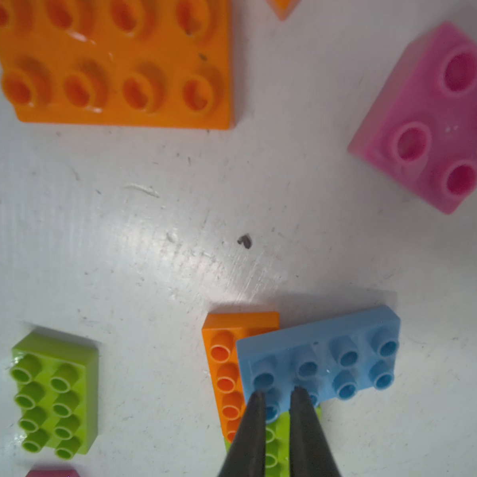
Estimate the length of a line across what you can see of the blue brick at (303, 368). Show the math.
Physical span: about 6.2 cm
Endpoints: (242, 383), (397, 347)
Span in the image = sqrt((397 - 242)^2 + (383 - 347)^2) = 159 px
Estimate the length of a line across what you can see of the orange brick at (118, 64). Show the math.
Physical span: about 6.4 cm
Endpoints: (1, 64), (230, 64)
Span in the image = 230 - 1 = 229 px
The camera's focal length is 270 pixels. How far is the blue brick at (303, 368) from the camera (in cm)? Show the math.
Depth = focal length * physical span / span in the image = 270 * 6.2 / 159 = 10.5 cm
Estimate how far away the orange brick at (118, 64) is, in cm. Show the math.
Depth = focal length * physical span / span in the image = 270 * 6.4 / 229 = 7.5 cm
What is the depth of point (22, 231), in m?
0.10
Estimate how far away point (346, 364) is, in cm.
10.3
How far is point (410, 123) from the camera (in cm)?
6.8
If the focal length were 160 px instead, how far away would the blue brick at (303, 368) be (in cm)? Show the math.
Depth = focal length * physical span / span in the image = 160 * 6.2 / 159 = 6.2 cm
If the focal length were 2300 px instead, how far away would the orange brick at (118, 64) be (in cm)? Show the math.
Depth = focal length * physical span / span in the image = 2300 * 6.4 / 229 = 64.3 cm
